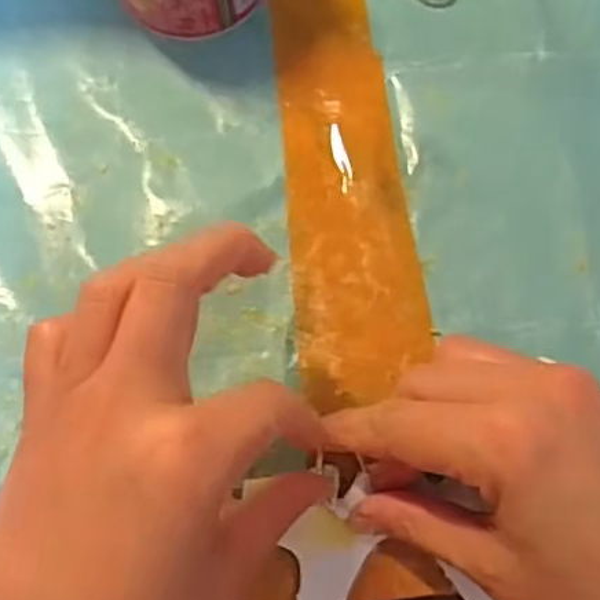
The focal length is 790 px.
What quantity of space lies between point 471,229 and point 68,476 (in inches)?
7.12

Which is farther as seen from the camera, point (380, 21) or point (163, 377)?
point (380, 21)

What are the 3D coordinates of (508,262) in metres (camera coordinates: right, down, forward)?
(0.082, -0.015, 0.308)

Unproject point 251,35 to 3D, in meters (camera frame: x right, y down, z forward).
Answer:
(-0.020, -0.110, 0.331)

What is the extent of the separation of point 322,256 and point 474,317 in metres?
0.06

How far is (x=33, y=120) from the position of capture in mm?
322

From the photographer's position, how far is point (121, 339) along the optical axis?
21.8 cm

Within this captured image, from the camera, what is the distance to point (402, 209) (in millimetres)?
315

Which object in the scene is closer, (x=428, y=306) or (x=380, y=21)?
(x=428, y=306)

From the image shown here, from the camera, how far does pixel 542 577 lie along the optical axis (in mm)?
220

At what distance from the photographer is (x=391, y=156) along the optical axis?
32.0cm

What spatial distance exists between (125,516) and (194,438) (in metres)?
0.03

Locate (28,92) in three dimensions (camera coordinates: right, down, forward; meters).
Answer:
(-0.110, -0.084, 0.325)

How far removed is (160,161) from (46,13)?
0.274ft

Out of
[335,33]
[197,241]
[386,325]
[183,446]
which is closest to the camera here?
[183,446]

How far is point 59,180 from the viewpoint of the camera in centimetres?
31.7

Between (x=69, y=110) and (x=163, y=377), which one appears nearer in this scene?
(x=163, y=377)

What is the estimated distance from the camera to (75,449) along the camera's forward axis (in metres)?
0.21

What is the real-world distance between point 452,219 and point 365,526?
123mm

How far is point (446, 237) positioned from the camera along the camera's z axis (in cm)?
31.1

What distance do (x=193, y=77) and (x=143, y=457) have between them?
0.18 meters

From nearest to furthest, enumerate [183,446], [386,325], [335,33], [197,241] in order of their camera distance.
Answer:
[183,446] < [197,241] < [386,325] < [335,33]

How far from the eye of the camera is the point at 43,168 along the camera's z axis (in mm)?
318
